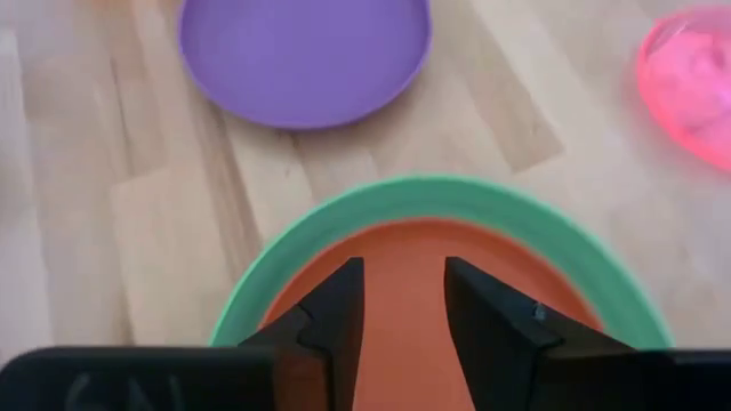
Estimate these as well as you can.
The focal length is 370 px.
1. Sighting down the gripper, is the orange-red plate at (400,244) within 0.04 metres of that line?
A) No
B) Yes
A) No
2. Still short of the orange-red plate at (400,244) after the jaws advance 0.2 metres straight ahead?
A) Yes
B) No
B) No
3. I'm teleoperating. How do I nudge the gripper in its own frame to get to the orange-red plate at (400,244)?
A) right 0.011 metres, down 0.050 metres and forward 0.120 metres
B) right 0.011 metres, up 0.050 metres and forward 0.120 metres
A) right 0.011 metres, down 0.050 metres and forward 0.120 metres
